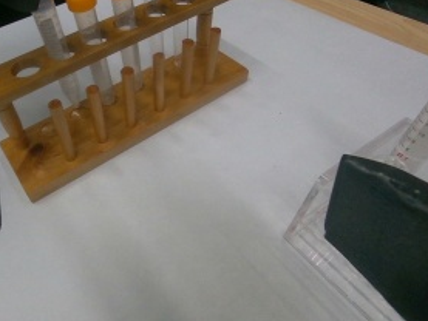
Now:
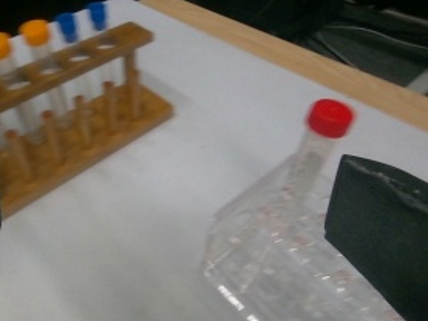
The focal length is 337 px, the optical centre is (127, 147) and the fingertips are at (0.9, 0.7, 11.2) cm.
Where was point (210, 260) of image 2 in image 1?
[302, 225]
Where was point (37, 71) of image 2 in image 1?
[115, 27]
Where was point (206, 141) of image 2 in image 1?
[283, 107]
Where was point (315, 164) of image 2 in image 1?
out of view
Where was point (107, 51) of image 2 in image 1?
[185, 8]
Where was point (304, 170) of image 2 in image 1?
[425, 134]
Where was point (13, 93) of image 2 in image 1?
[90, 49]
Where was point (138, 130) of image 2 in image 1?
[211, 94]
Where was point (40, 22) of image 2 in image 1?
out of view
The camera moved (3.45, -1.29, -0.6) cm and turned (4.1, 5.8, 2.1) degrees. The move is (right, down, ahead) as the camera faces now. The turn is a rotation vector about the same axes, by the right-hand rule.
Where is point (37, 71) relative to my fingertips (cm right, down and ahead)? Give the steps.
Match in image 1: (115, 27)
Lens distortion: small
Without the rotation = (115, 27) rotated by (-4.1, -5.8, -2.1) degrees = (77, 54)
Disparity in x = 77 - 37 = 40 px
Pixels from centre = 77 - 127 = -50 px
Depth = (focal length * move right - pixels from centre * move ahead) / disparity = (337 * 3.45 - (-50) * (-0.6)) / 40 = (1162.65 - 30) / 40 = 1132.65 / 40 = 28.3 cm
Right of the camera = (x - centre x) * depth / focal length = (37 - 127) * 28.3 / 337 = -7.6 cm
Down from the camera = (y - centre y) * depth / focal length = (71 - 147) * 28.3 / 337 = -6.4 cm
From the fingertips = (right, down, depth) - fingertips = (-7.6, -6.4, 28.3) - (0.9, 0.7, 11.2) = (-8.5, -7.1, 17.1) cm
Is that point where the fingertips would close? no
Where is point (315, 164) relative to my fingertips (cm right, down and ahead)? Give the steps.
Match in image 1: out of view, so can't triangulate
Estimated depth: about 19.1 cm
Right of the camera = (x - centre x) * depth / focal length = (315 - 127) * 19.1 / 337 = 10.7 cm
Down from the camera = (y - centre y) * depth / focal length = (164 - 147) * 19.1 / 337 = 1.0 cm
From the fingertips = (right, down, depth) - fingertips = (10.7, 1.0, 19.1) - (0.9, 0.7, 11.2) = (9.8, 0.3, 7.9) cm
Is that point where the fingertips would close? no
